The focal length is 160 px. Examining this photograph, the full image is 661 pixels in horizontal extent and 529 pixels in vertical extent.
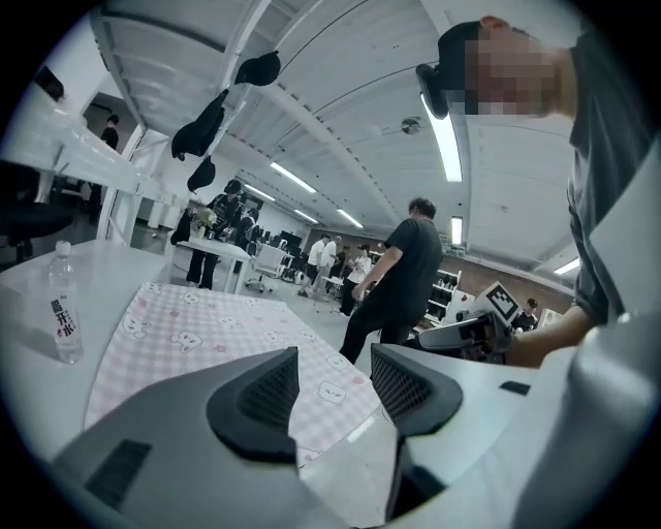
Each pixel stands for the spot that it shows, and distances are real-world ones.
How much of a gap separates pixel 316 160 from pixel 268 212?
2.589m

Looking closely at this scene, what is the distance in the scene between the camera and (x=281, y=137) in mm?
2392

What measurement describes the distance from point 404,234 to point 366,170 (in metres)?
2.422

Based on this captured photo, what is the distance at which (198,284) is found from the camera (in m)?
1.691

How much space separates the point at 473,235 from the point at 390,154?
248.1 cm

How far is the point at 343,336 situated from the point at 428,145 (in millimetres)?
2942

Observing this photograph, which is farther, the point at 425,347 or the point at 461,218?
the point at 461,218

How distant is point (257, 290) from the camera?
105.20 inches

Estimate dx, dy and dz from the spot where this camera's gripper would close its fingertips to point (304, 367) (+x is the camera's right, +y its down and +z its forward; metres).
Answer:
(-0.094, 0.262, 0.323)

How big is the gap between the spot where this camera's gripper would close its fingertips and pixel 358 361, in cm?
194.1

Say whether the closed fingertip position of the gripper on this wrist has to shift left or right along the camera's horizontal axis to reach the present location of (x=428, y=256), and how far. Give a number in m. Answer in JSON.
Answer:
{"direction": "right", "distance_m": 0.567}

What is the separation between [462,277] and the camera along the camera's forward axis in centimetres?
322.1

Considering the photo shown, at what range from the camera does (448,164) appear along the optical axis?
132.4 centimetres

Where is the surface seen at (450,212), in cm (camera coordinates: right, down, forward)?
(239.5, -108.6, 260.1)

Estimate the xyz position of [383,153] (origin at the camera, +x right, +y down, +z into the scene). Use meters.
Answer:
(0.808, -1.756, 2.050)

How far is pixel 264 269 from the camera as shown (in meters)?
2.726

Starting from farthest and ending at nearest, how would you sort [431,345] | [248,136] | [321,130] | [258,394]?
[248,136] → [321,130] → [431,345] → [258,394]

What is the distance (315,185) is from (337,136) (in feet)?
6.402

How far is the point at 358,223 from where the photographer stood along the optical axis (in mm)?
4566

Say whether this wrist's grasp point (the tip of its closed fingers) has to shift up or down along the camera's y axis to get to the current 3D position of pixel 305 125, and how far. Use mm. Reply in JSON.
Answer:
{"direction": "up", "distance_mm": 2067}

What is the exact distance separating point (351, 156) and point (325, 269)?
2.322 meters

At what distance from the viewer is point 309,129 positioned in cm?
183.0

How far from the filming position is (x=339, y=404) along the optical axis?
325 millimetres

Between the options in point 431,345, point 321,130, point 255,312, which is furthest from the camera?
point 321,130

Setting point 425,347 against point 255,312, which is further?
point 255,312

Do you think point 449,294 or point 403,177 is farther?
point 449,294

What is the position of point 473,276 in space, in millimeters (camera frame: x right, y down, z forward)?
(3489, 250, 3058)
